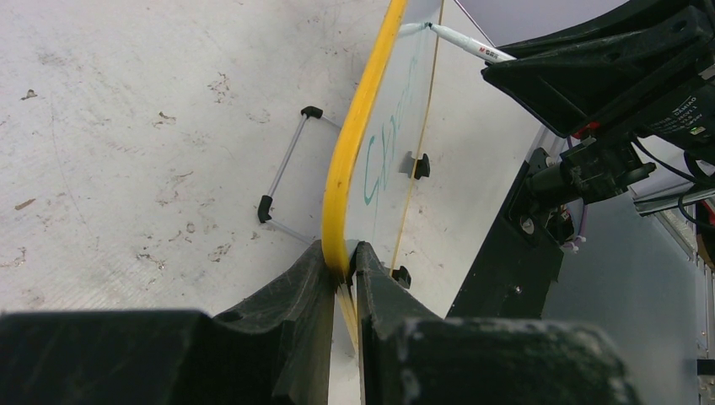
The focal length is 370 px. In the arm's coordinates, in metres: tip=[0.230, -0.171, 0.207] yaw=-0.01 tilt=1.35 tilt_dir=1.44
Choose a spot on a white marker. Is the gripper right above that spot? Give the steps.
White marker: at (480, 50)
Going straight down, the gripper lands at: (232, 311)
Offset right in the picture: about 0.111 m
Offset up in the picture: about 0.174 m
Picture right, in the arm's axes = (cos(yaw), sin(yaw)) = (cos(-0.01), sin(-0.01)) = (1.000, -0.010)
Picture up, in the arm's axes = (-sin(yaw), cos(yaw)) = (0.010, 1.000)
Move = offset right * picture right + offset up * picture up = 0.111 * (1.000, -0.010) + 0.174 * (0.010, 1.000) = (0.113, 0.173) m
Goal = tip + move = (0.230, -0.171) + (0.113, 0.173) = (0.343, 0.002) m
Length of the move = sqrt(0.113^2 + 0.173^2) = 0.207 m
Lined up (within 0.02 m)? 0.207 >= 0.02, so no
